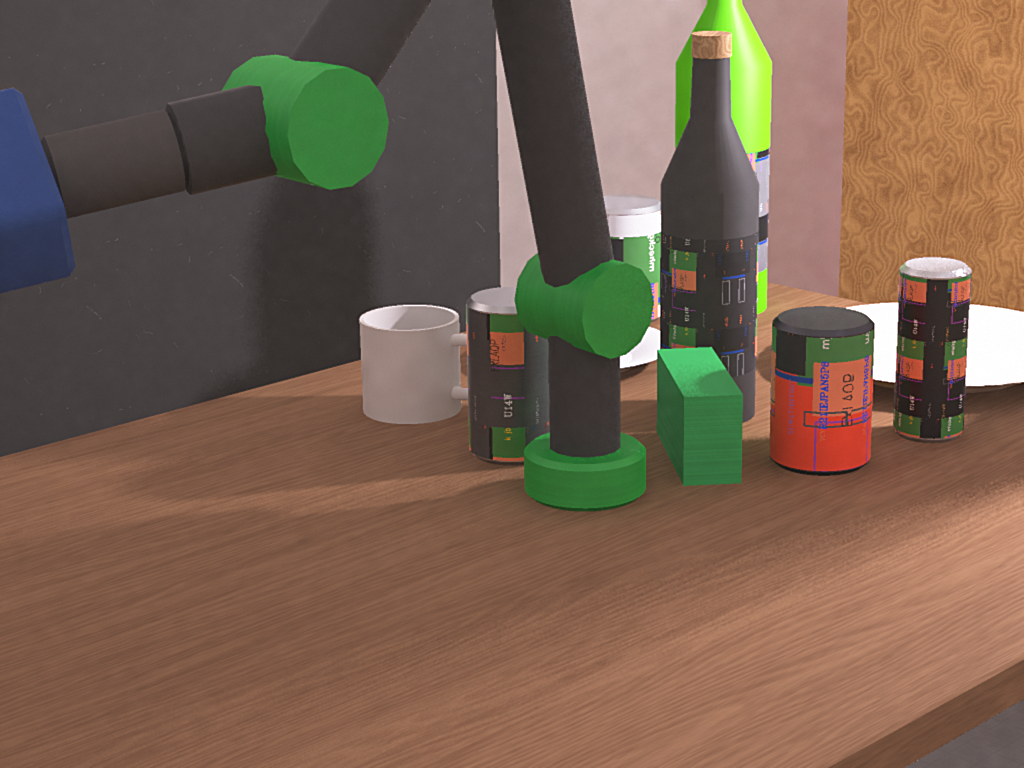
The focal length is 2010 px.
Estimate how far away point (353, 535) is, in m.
1.365
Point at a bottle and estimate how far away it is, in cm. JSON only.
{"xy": [711, 227], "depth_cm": 152.7}
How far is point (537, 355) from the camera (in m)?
1.473
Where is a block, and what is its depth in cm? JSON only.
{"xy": [699, 416], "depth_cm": 143.3}
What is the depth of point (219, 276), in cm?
203.3
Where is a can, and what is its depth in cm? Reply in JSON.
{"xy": [504, 379], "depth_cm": 147.2}
